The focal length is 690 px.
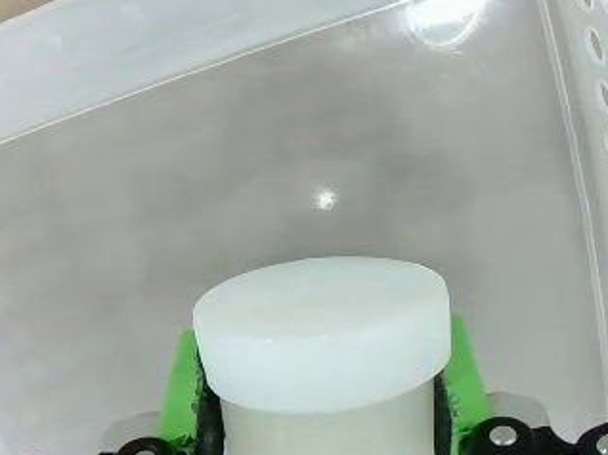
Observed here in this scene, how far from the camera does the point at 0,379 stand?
0.181 meters

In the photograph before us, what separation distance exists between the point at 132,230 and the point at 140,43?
9.6cm

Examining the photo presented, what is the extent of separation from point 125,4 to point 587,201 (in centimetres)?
13.0

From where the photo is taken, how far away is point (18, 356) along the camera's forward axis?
0.178 meters

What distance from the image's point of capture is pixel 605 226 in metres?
0.163

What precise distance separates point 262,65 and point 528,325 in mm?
98

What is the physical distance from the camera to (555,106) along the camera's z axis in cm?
15.4

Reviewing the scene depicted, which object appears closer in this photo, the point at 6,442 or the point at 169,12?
the point at 169,12

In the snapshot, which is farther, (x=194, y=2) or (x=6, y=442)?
(x=6, y=442)

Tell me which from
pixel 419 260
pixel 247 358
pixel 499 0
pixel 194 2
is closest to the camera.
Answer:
pixel 194 2

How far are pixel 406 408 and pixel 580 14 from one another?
8.9 centimetres

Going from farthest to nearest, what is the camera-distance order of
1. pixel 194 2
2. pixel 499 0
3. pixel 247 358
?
1. pixel 499 0
2. pixel 247 358
3. pixel 194 2

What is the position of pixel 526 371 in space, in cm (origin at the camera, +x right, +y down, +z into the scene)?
(6.2, 4.1, 18.6)

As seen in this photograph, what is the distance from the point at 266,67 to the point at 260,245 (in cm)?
4.3

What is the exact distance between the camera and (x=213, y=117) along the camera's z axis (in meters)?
0.153

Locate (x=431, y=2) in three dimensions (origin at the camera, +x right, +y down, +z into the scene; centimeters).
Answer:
(2.8, -4.9, 14.4)

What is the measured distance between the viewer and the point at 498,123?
0.511ft

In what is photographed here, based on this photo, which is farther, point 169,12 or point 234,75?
point 234,75

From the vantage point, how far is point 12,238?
0.163 meters

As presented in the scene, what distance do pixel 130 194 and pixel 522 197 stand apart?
94mm

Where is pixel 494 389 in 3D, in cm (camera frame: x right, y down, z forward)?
(5.3, 4.6, 18.7)

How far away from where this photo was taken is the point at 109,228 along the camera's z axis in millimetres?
163

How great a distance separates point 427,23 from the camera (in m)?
0.146
